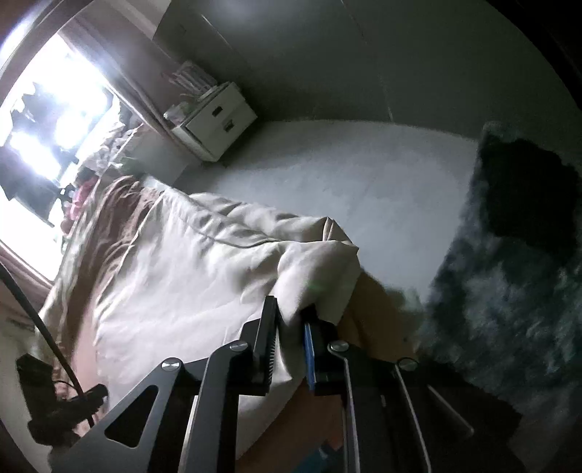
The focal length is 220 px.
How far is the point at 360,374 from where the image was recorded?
61 millimetres

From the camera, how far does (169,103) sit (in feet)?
3.930

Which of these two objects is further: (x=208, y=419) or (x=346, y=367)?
(x=346, y=367)

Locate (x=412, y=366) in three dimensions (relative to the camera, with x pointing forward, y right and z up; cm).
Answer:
(6.2, 4.3, -4.2)

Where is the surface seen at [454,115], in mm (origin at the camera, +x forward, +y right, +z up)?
(648, 698, 545)

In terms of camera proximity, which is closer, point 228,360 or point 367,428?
point 367,428

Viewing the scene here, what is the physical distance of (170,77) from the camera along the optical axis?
3.606 ft

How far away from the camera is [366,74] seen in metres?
0.760

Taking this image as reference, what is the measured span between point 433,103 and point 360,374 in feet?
3.488

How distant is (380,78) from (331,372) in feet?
3.586

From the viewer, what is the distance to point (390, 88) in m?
0.758

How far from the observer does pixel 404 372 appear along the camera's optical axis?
6.0cm

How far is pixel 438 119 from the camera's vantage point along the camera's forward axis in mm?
730

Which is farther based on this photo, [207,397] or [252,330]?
[252,330]

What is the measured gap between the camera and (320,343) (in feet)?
0.270

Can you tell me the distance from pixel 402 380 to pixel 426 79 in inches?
39.87

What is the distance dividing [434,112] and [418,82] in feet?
0.537
